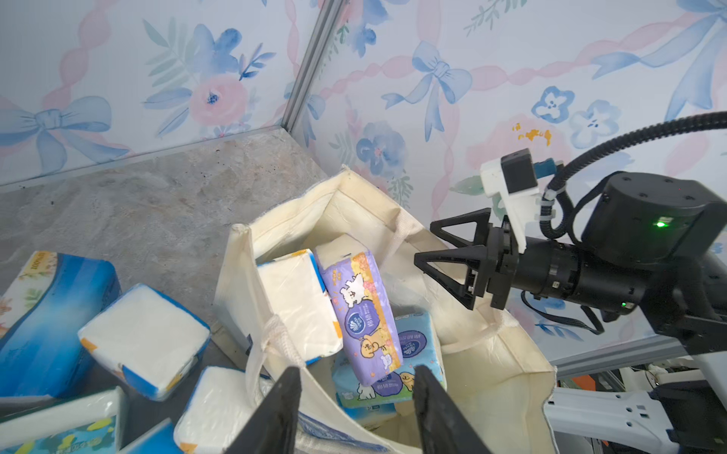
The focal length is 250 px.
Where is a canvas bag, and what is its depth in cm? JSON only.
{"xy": [501, 374], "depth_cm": 31.9}
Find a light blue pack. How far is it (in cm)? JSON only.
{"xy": [64, 287], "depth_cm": 26.8}
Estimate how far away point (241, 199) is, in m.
0.54
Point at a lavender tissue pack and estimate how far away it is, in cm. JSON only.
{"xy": [347, 265], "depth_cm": 24.4}
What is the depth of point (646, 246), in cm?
20.8
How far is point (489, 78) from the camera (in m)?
0.51
